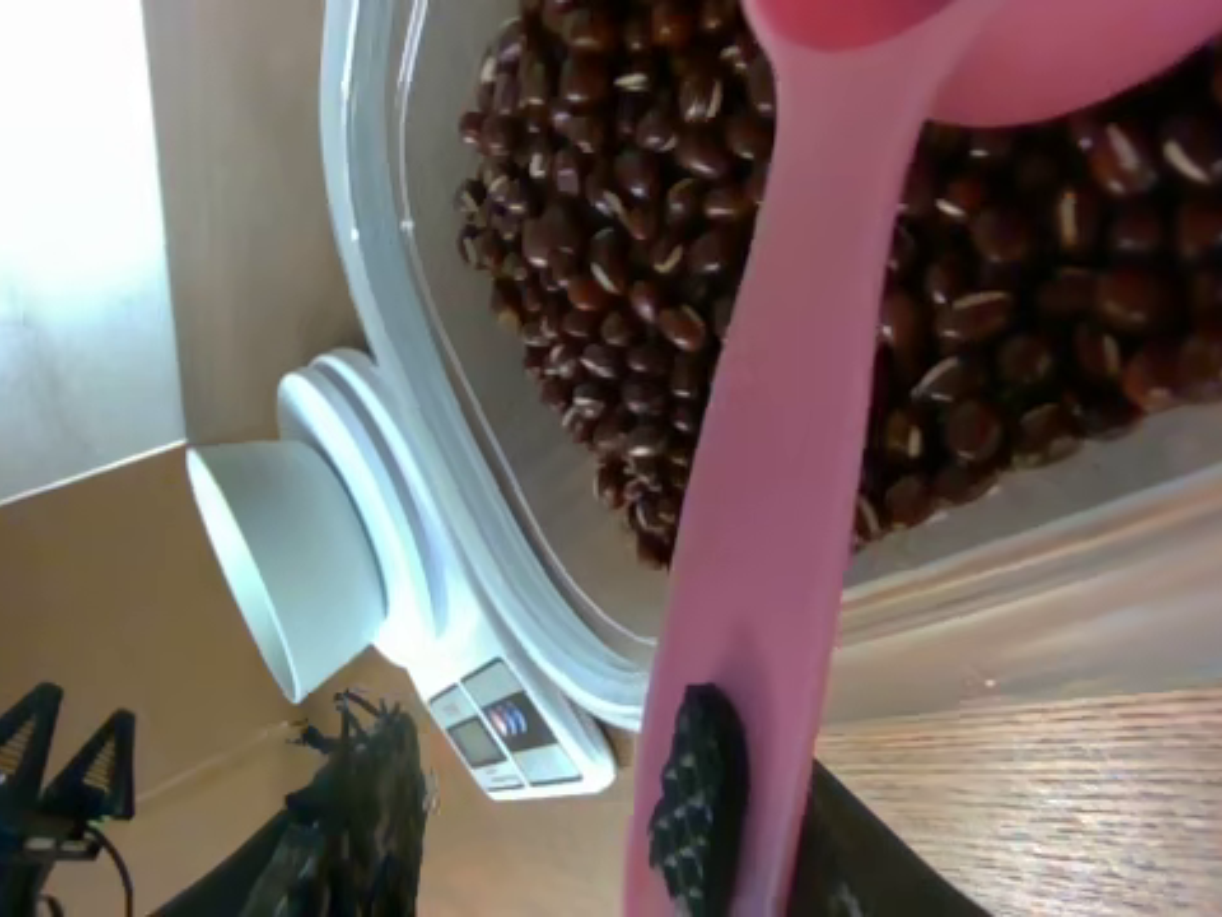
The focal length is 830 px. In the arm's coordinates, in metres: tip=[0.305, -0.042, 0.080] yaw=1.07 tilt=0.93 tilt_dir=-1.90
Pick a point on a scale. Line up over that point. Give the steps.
Scale: pixel (505, 727)
Where the gripper would land: (1011, 493)
Offset right in the picture: about -0.160 m
Offset up in the picture: about -0.204 m
Picture right, in the arm's axes = (cos(yaw), sin(yaw)) = (cos(1.07), sin(1.07)) = (0.480, 0.877)
Picture up, in the arm's axes = (-sin(yaw), cos(yaw)) = (-0.877, 0.480)
Move = offset right * picture right + offset up * picture up = -0.160 * (0.480, 0.877) + (-0.204) * (-0.877, 0.480) = (0.102, -0.238) m
Goal = tip + move = (0.305, -0.042) + (0.102, -0.238) = (0.407, -0.280) m
Length of the move = sqrt(0.102^2 + (-0.238)^2) = 0.259 m
Lined up already (within 0.02 m)? 0.259 >= 0.02, so no
